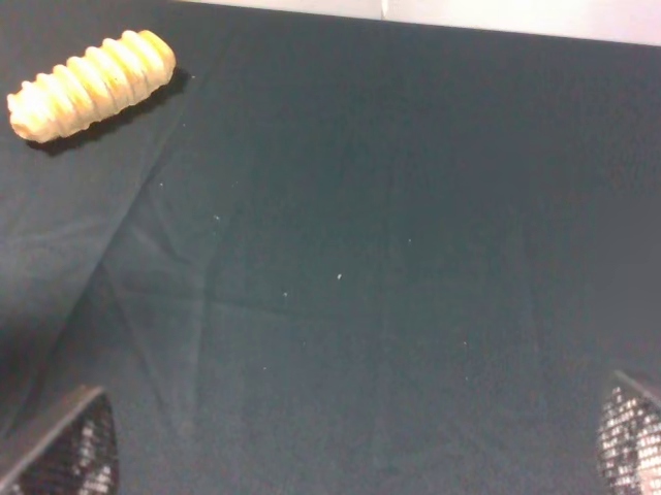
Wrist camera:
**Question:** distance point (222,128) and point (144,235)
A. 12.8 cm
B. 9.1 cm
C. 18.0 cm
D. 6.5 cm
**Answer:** A.

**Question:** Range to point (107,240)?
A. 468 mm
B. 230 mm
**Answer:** A.

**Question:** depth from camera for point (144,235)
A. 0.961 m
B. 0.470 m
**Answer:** B.

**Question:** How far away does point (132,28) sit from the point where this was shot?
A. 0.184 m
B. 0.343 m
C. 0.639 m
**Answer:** C.

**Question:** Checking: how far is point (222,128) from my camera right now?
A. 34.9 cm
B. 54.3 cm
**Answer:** B.

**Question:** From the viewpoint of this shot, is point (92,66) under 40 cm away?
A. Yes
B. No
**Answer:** B.

